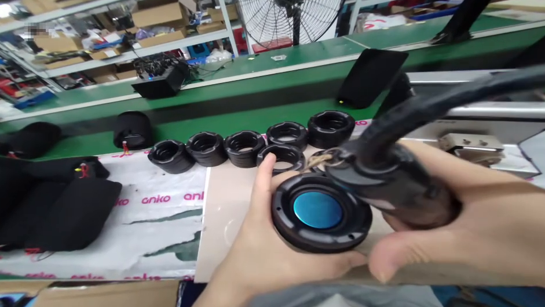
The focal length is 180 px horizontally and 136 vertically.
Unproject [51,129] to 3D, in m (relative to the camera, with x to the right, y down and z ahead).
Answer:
(-0.712, -0.100, 0.462)

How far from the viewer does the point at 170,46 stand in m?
1.448

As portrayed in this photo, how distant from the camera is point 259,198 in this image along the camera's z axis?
17.4 centimetres

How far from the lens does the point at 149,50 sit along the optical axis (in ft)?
4.750

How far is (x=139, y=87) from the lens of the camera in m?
0.591

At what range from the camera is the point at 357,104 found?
453mm

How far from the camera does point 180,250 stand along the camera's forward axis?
0.927ft

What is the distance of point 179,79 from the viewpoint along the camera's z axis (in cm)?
63.7

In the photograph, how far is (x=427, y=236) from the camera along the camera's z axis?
5.00 inches

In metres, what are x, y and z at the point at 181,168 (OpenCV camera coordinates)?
(-0.197, 0.042, 0.366)

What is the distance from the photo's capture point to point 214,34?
1.394 m
